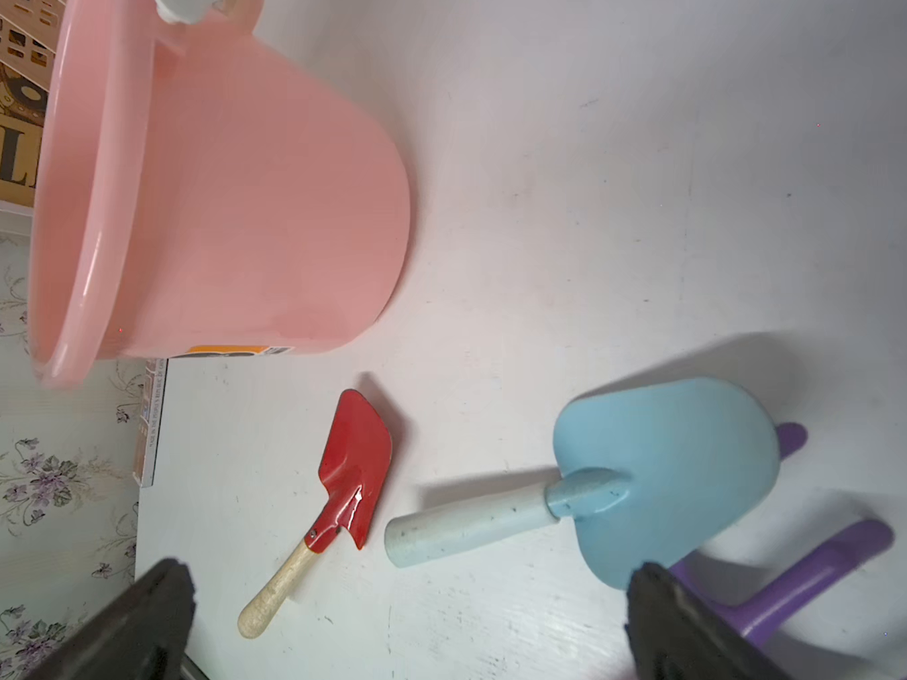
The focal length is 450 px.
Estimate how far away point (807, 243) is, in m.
0.163
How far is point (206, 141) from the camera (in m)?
0.189
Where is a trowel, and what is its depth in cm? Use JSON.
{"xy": [669, 452], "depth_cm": 17.6}
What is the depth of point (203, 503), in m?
0.517
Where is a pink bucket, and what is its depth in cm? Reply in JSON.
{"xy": [222, 217], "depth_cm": 20.3}
